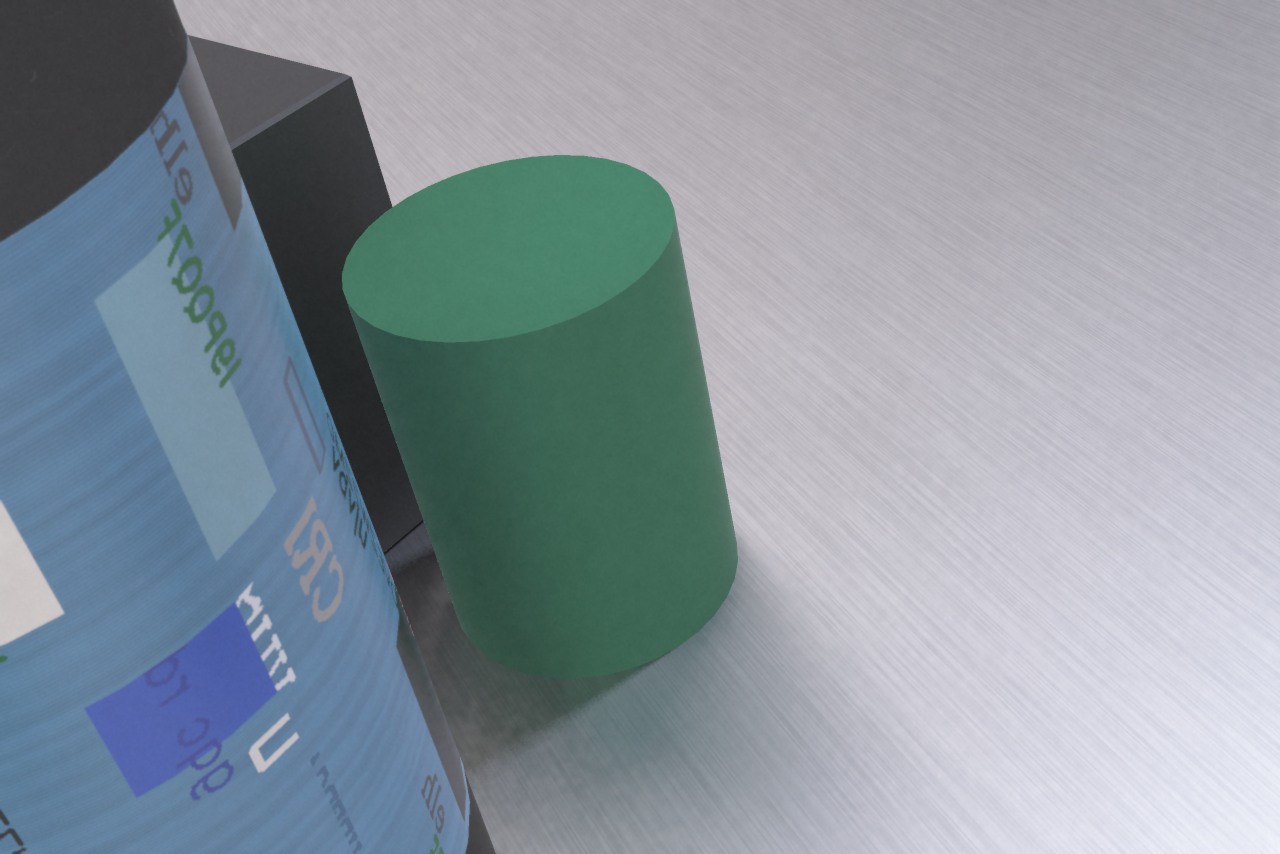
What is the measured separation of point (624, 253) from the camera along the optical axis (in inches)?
9.84

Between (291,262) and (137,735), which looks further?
(291,262)

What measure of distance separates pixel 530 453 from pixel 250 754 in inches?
3.78

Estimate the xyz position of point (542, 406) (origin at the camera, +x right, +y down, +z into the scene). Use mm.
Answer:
(-15, -3, 246)

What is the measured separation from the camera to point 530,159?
11.03 inches

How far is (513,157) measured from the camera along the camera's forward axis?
444mm

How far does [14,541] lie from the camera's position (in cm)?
13.6

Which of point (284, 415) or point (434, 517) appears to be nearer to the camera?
point (284, 415)

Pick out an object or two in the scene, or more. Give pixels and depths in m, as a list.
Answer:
- cylinder (551, 409): 0.247 m

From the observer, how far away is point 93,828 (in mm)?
155

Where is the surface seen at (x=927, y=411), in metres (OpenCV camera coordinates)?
(0.059, -0.003, 0.325)

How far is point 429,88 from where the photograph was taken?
489 mm

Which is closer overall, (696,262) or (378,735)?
(378,735)

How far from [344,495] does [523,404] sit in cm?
7.1

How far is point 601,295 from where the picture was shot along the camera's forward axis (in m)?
0.24

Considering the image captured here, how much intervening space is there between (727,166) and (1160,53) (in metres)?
0.12

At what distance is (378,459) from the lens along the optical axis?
1.017ft
